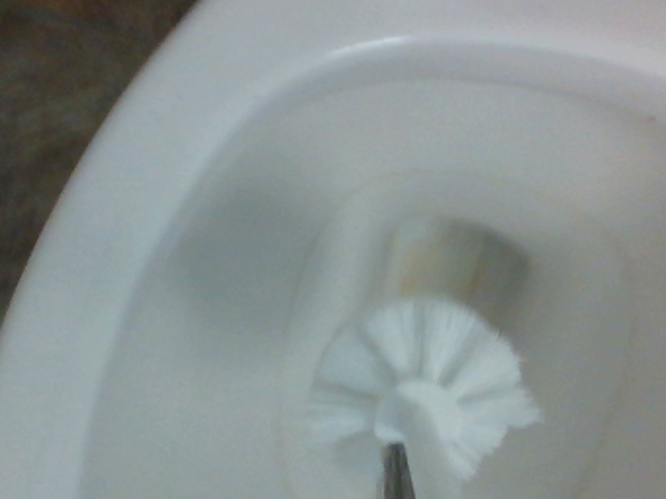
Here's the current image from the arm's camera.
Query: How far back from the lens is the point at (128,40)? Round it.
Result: 0.70 m
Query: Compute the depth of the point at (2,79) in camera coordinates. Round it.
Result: 0.70 m
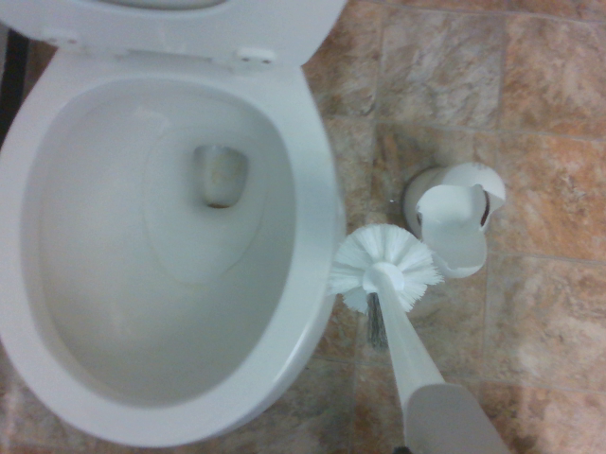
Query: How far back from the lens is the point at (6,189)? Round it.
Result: 0.59 m
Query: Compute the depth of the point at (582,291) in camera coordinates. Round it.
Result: 0.88 m
